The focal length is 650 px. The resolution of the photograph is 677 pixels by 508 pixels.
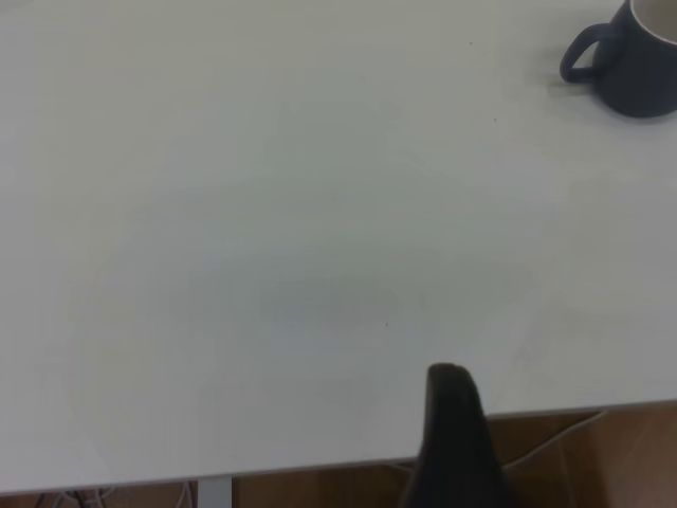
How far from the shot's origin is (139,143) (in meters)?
0.563

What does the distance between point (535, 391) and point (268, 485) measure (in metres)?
0.951

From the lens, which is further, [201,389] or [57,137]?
[57,137]

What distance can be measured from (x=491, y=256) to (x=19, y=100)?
17.14 inches

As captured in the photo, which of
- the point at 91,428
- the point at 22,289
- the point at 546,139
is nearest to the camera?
the point at 91,428

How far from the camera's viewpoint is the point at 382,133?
0.568 meters

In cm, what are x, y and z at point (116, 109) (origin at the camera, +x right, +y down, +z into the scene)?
(-20.3, -13.5, 57.9)

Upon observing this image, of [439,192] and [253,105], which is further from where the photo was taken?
[253,105]

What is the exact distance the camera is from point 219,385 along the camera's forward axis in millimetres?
472

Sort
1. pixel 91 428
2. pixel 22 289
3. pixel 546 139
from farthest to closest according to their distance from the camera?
pixel 546 139 → pixel 22 289 → pixel 91 428

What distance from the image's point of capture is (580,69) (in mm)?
561

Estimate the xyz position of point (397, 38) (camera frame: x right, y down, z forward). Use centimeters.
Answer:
(4.9, -21.1, 61.5)

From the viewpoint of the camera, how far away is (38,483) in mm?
444

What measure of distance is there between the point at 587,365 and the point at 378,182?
0.715ft

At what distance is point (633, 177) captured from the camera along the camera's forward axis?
1.792 feet

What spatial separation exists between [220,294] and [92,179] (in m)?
0.156

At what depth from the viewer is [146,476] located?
17.56 inches

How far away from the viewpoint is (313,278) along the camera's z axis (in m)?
0.508

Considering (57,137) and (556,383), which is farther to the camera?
(57,137)

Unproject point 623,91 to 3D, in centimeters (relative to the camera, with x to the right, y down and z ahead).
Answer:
(23.2, -14.3, 54.8)

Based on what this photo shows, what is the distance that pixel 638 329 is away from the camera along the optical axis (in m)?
0.488

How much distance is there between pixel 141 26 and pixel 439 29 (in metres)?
0.283

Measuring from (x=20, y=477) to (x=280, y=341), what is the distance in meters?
0.198
